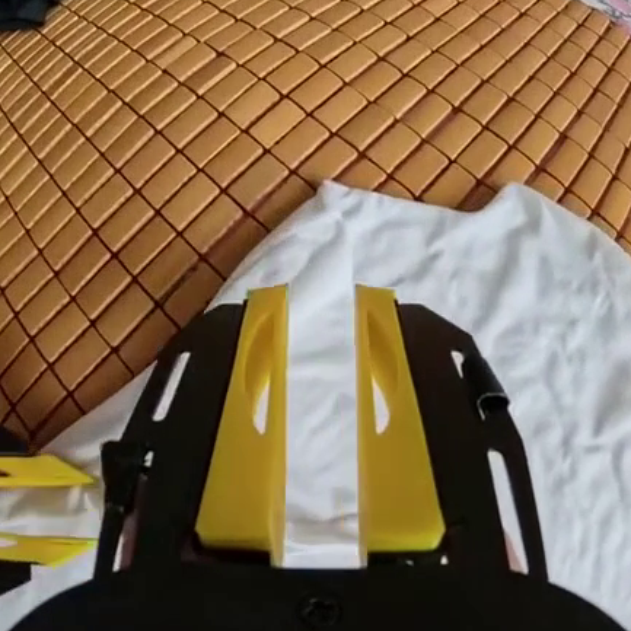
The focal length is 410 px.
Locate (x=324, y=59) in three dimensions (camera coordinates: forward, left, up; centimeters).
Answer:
(24.1, -0.6, 17.1)

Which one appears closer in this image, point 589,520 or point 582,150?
point 589,520

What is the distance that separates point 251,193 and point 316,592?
0.673 ft

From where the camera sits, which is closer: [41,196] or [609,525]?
[609,525]

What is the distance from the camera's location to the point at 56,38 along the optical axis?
0.27m

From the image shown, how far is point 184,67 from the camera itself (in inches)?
9.69

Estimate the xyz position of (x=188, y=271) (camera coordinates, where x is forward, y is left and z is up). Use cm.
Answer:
(21.1, 6.8, 2.3)

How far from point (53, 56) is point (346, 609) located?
407 millimetres

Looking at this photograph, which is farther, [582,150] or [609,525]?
[582,150]

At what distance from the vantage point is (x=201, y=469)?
6.9 cm

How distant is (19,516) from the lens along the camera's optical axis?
17.8cm

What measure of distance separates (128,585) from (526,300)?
0.690 feet

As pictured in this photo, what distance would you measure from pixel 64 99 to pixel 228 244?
19.1 cm

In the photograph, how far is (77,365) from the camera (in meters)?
0.20

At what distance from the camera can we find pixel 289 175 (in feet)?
0.73

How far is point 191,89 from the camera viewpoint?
0.24 metres

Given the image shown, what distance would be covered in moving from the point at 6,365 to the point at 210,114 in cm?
19.9

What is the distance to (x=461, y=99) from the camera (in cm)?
22.9

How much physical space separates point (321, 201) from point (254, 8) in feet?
0.61

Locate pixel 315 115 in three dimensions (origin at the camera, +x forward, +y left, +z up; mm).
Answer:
(231, 0, 121)

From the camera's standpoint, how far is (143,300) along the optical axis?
8.21 inches
